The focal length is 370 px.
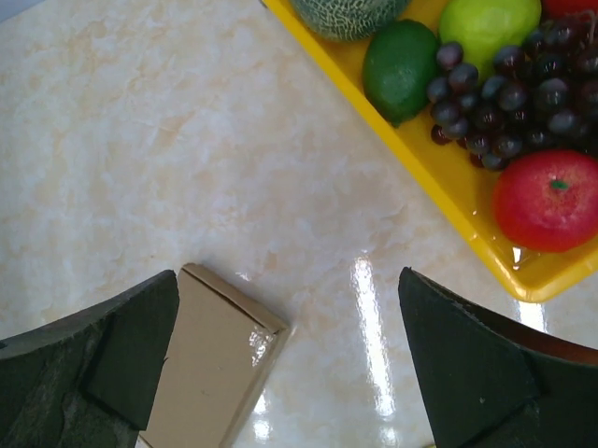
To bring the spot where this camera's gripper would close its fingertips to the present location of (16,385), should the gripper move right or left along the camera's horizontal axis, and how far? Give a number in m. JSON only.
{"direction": "left", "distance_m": 0.045}

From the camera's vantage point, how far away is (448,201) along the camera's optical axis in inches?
10.92

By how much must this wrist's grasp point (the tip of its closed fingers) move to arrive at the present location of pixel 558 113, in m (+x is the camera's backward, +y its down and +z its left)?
(-0.089, -0.095, -0.174)

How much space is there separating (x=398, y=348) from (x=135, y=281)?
32.3 cm

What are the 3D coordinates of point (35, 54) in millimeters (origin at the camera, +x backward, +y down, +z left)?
(-537, -256, 390)

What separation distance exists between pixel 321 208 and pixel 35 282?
439 millimetres

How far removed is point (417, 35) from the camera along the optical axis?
291 millimetres

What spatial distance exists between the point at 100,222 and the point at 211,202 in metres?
0.174

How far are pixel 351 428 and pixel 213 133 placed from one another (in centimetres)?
35.1

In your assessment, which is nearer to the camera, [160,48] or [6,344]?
[6,344]

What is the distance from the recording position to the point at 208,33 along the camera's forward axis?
43.3 centimetres

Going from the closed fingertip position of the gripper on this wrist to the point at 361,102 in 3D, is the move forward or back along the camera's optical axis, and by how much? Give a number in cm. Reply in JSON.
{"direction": "forward", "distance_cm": 15.5}

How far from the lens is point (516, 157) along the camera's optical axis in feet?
0.908

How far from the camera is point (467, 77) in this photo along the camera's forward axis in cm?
26.7

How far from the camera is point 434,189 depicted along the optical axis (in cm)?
28.1

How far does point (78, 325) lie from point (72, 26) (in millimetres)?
587

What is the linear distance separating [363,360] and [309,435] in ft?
0.329

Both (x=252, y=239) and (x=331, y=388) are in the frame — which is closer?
(x=331, y=388)

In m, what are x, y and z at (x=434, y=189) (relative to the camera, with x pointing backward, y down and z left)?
(-0.281, -0.029, -0.105)

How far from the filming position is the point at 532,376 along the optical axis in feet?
0.214

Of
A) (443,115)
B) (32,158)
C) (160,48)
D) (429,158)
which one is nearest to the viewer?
(443,115)

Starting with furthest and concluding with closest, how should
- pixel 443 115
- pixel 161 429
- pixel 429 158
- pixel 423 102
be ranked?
pixel 161 429, pixel 429 158, pixel 423 102, pixel 443 115

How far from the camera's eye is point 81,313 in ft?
0.328

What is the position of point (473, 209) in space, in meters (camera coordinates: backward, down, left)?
(-0.323, -0.016, -0.154)

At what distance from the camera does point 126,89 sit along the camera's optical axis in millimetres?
475

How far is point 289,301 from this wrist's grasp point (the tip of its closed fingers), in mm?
245
